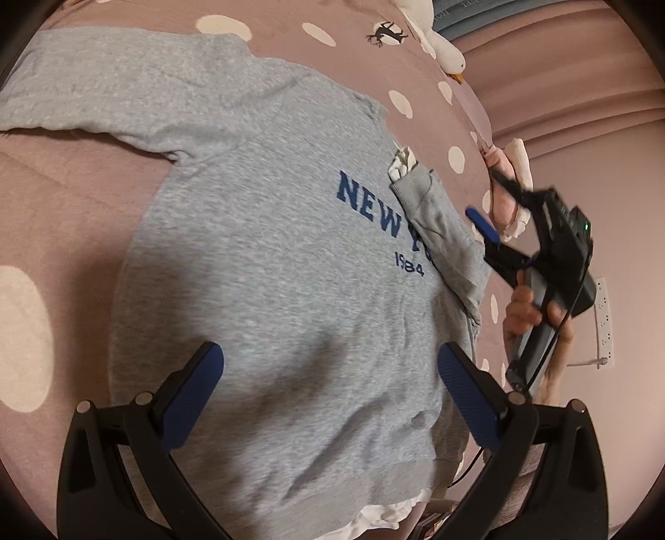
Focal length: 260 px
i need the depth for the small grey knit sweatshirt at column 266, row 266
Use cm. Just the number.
15

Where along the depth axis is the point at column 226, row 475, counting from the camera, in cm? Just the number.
10

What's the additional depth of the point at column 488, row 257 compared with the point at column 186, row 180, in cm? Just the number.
15

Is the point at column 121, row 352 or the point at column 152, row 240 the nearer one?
point at column 121, row 352

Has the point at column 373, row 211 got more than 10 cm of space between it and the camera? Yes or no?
Yes.

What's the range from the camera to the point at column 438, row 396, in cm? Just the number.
25

